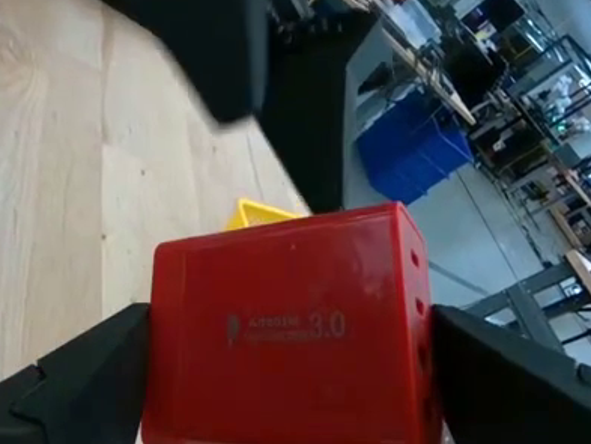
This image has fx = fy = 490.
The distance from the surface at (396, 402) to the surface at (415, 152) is 3240 mm.
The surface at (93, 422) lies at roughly 69 mm from the camera.
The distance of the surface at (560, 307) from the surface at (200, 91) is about 3075 mm.
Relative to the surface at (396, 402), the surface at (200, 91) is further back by 23 mm.
